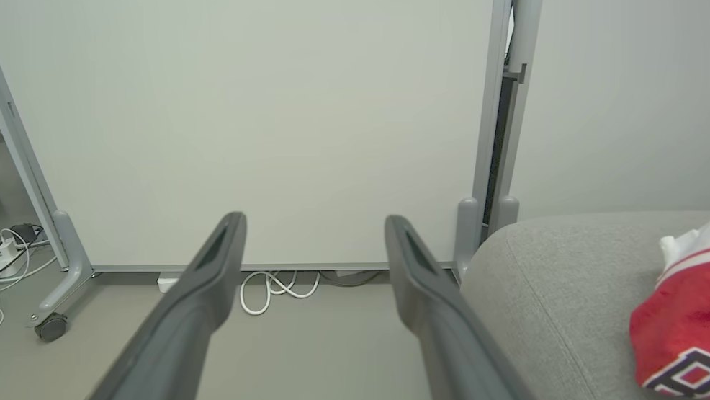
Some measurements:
Query: How far into the scene is point (268, 263), counting from the camera?
Result: Approximately 84.2cm.
Query: what depth is point (147, 156) at
Result: 72.0cm or so.
Query: What distance is there between point (268, 263) and point (147, 156)?
Result: It's about 36.5cm.
Query: Point (40, 341) is how far from the camera?
Result: Maybe 71.8cm.
Query: Find the distance between point (536, 98) and the camera.
Result: Point (536, 98) sits about 67.2cm away.
Query: Give me the depth of point (361, 326).
Result: Depth: 76.7cm.
Query: How distant is point (86, 140) from point (40, 341)?
Result: Around 48.1cm.
